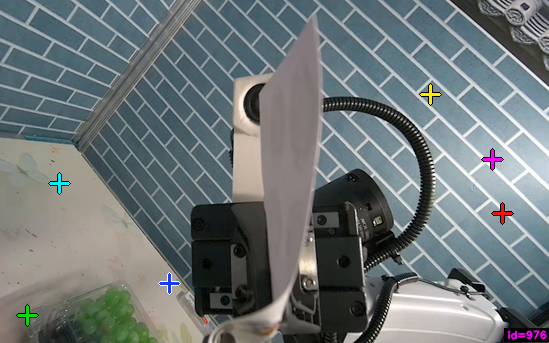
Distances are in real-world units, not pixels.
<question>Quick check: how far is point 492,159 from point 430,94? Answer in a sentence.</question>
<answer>Point 492,159 and point 430,94 sit about 0.163 m from each other.</answer>
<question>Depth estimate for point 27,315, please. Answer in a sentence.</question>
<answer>From the lens, point 27,315 is about 0.322 m away.</answer>
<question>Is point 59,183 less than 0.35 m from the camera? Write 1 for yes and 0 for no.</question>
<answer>0</answer>
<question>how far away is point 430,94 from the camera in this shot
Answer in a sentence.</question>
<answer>Along the camera's viewing axis, point 430,94 is 0.652 m out.</answer>
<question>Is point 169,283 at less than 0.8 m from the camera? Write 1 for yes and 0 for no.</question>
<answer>1</answer>
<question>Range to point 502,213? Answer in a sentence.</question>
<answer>From the look of it, point 502,213 is 0.659 m from the camera.</answer>
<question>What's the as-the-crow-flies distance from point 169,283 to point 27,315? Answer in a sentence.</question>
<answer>The segment joining point 169,283 and point 27,315 has a length of 0.320 m.</answer>
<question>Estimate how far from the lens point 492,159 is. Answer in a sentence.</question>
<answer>The estimated depth of point 492,159 from the camera is 0.653 m.</answer>
